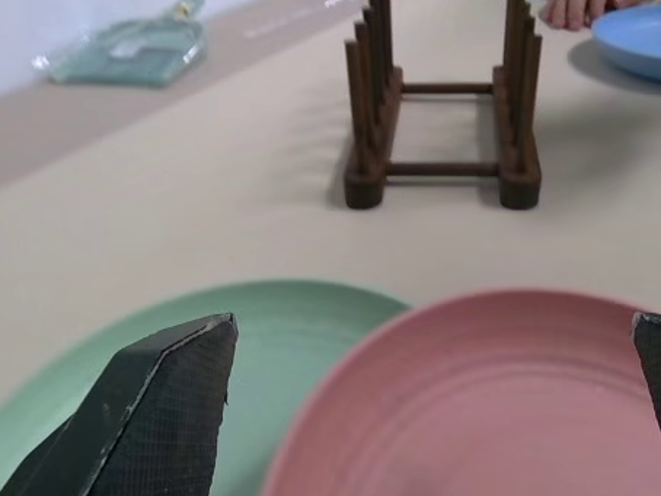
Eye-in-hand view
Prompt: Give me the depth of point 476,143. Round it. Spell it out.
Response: Forty centimetres

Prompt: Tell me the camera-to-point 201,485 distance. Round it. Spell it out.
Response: Eight centimetres

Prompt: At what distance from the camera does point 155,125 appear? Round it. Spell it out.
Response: Fifty centimetres

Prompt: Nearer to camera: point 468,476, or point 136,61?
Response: Point 468,476

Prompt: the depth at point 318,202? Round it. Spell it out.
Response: Thirty-six centimetres

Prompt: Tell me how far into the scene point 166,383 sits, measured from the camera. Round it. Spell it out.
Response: Seven centimetres

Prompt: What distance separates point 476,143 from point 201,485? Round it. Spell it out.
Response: Thirty-six centimetres

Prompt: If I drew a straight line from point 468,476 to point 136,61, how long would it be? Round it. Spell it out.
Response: Fifty-seven centimetres

